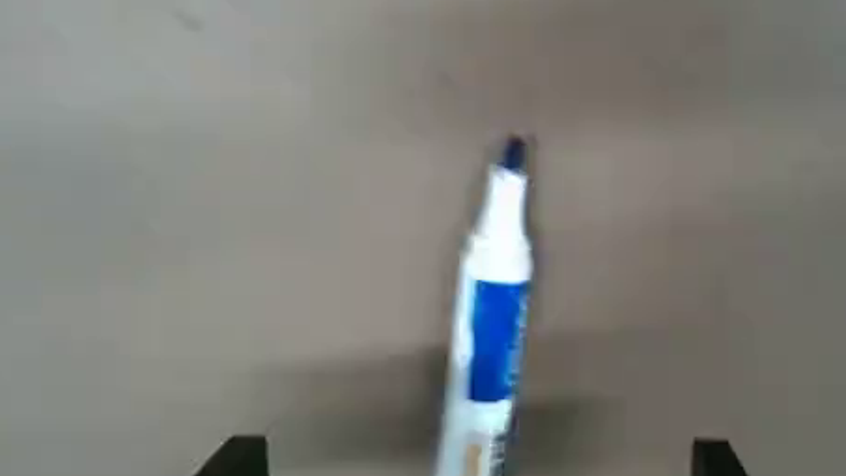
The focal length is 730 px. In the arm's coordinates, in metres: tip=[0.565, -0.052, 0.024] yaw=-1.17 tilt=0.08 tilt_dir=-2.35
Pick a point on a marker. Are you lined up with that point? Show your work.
Marker: pixel (482, 376)
Going straight down, the gripper lands at: (486, 423)
Offset right in the image ≈ 0.000 m
Offset up in the image ≈ 0.012 m
Image right, in the arm's axes = (cos(yaw), sin(yaw)) = (cos(-1.17), sin(-1.17)) = (0.390, -0.921)
Image up, in the arm's axes = (-sin(yaw), cos(yaw)) = (0.921, 0.390)
Move = offset right × image right + offset up × image up = 0.000 × (0.390, -0.921) + 0.012 × (0.921, 0.390) = (0.011, 0.005) m
Target = tip + move = (0.565, -0.052) + (0.011, 0.005) = (0.576, -0.047) m
Length of the move = √(0.011² + 0.005²) = 0.012 m
Lined up (within 0.02 m)? 0.012 < 0.02, so yes
